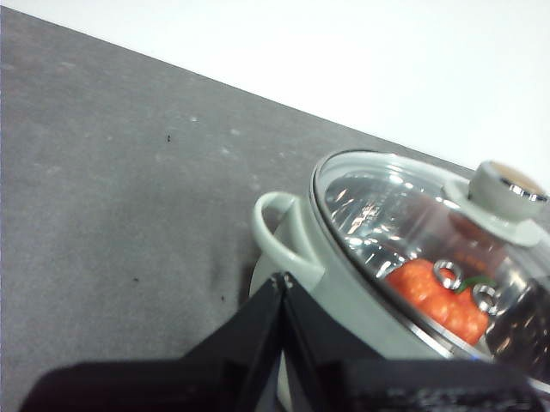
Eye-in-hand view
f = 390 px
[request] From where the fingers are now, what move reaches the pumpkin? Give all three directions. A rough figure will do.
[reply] Right by 111 millimeters / down by 89 millimeters / forward by 129 millimeters.
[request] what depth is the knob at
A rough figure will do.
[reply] 247 millimeters.
